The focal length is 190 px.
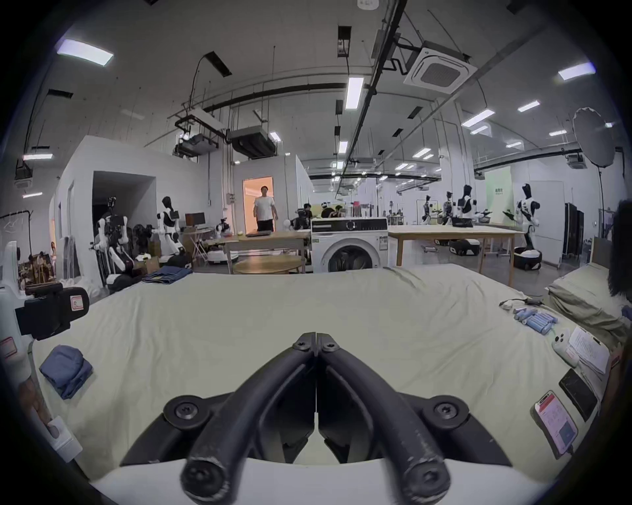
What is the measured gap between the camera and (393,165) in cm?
751.3

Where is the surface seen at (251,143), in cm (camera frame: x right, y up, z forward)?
(-188.7, 321.4, 470.1)

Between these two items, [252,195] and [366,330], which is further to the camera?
[252,195]

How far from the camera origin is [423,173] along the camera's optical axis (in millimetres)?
7027

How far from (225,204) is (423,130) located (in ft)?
26.263

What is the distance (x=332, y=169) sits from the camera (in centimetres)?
815.4

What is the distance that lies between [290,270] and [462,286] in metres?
1.330

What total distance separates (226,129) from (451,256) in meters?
7.064

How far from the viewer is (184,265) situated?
312.6 centimetres

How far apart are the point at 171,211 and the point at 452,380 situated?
425.6 centimetres

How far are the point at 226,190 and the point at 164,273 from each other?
222.45 inches

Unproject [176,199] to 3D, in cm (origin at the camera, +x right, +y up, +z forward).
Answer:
(-394.6, 151.5, 423.2)

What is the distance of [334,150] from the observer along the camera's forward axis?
7974mm

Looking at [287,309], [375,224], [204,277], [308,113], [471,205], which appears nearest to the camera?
[287,309]

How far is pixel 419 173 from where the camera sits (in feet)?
23.272

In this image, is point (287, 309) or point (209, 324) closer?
point (209, 324)

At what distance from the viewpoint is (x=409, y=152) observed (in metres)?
6.949

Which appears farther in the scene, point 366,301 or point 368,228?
point 368,228

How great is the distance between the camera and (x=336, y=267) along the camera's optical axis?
4.739 feet

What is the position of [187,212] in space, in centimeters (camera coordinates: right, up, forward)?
(-381.0, 118.5, 465.6)

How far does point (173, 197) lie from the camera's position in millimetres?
4111

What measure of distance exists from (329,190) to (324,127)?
118.70 inches

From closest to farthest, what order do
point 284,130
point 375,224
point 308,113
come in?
point 375,224, point 308,113, point 284,130
